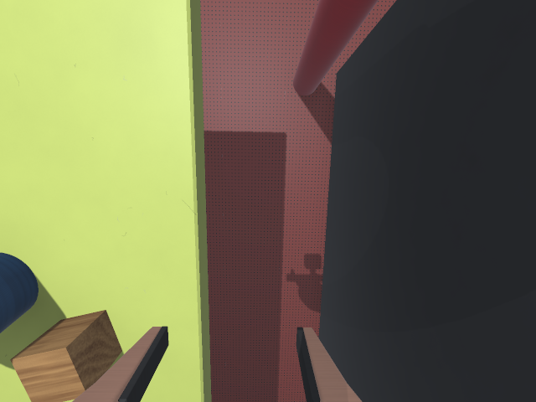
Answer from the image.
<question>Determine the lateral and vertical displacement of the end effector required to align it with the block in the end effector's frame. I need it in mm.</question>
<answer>119 millimeters to the left, 63 millimeters down</answer>
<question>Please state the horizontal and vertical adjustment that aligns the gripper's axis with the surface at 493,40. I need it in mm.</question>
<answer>263 millimeters to the right, 196 millimeters up</answer>
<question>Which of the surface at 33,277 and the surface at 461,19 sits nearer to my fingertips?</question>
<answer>The surface at 33,277</answer>
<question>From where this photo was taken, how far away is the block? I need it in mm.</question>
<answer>162 millimeters</answer>
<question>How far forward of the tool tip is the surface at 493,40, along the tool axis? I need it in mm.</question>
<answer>194 millimeters</answer>
